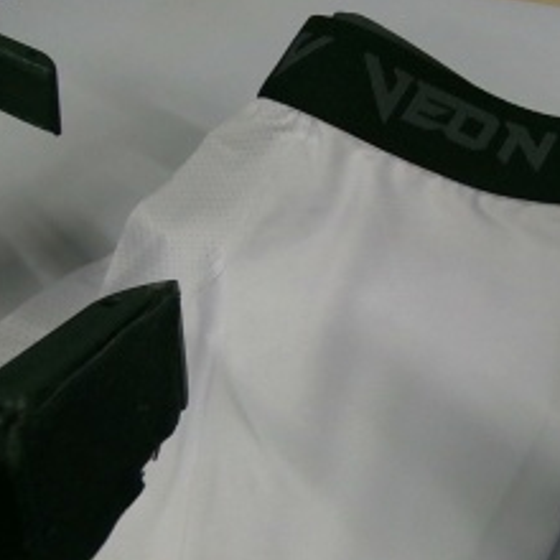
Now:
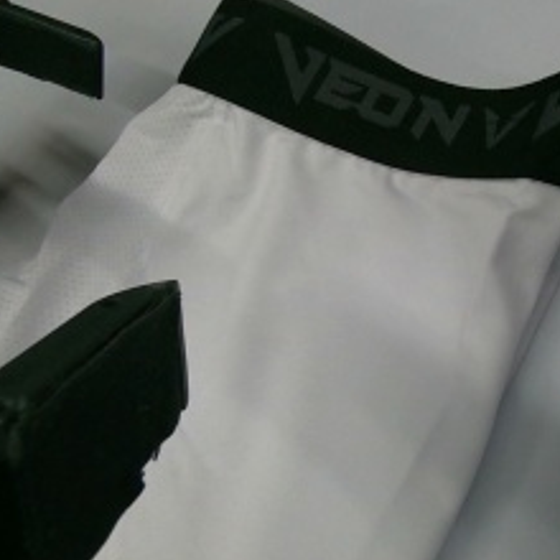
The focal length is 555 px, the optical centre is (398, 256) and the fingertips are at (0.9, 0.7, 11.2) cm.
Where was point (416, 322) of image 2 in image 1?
[504, 343]
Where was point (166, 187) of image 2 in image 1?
[244, 197]
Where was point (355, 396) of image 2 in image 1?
[443, 415]
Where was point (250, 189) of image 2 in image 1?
[333, 204]
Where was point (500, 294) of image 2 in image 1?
out of view
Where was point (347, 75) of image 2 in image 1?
[434, 97]
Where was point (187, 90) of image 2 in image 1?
[271, 104]
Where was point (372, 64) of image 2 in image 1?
[458, 89]
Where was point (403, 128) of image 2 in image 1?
[490, 152]
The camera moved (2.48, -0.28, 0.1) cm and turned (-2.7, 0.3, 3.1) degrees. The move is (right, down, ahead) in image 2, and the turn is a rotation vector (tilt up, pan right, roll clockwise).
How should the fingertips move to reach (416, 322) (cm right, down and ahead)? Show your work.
Same point in image 1: (504, 343)
Lens distortion: small
Without the rotation = (504, 343) rotated by (2.7, -0.3, -3.1) degrees = (504, 311)
Disparity in x = 504 - 416 = 88 px
Pixels from centre = 504 - 398 = 106 px
Depth = (focal length * move right - pixels from centre * move ahead) / disparity = (555 * 2.48 - 106 * 0.1) / 88 = (1376.4 - 10.6) / 88 = 1365.8 / 88 = 15.5 cm
Right of the camera = (x - centre x) * depth / focal length = (416 - 398) * 15.5 / 555 = 0.5 cm
Down from the camera = (y - centre y) * depth / focal length = (322 - 256) * 15.5 / 555 = 1.8 cm
Offset = (right, down, depth) - fingertips = (0.5, 1.8, 15.5) - (0.9, 0.7, 11.2) = (-0.4, 1.1, 4.3) cm
Would closing now pinch that exact spot? no
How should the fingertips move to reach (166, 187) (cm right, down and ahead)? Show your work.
Same point in image 1: (244, 197)
Lens distortion: small
Without the rotation = (244, 197) rotated by (2.7, -0.3, -3.1) degrees = (236, 179)
Disparity in x = 236 - 166 = 70 px
Pixels from centre = 236 - 398 = -162 px
Depth = (focal length * move right - pixels from centre * move ahead) / disparity = (555 * 2.48 - (-162) * 0.1) / 70 = (1376.4 - (-16.2)) / 70 = 1392.6 / 70 = 19.9 cm
Right of the camera = (x - centre x) * depth / focal length = (166 - 398) * 19.9 / 555 = -8.3 cm
Down from the camera = (y - centre y) * depth / focal length = (187 - 256) * 19.9 / 555 = -2.5 cm
Offset = (right, down, depth) - fingertips = (-8.3, -2.5, 19.9) - (0.9, 0.7, 11.2) = (-9.2, -3.2, 8.7) cm
Would closing now pinch that exact spot? no
